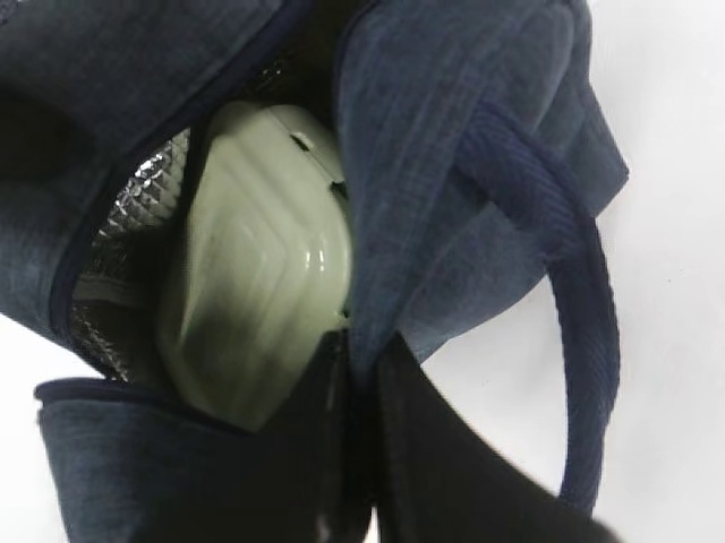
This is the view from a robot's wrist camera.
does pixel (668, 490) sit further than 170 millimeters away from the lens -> Yes.
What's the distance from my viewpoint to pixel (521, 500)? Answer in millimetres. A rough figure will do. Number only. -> 63
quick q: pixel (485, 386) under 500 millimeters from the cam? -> Yes.
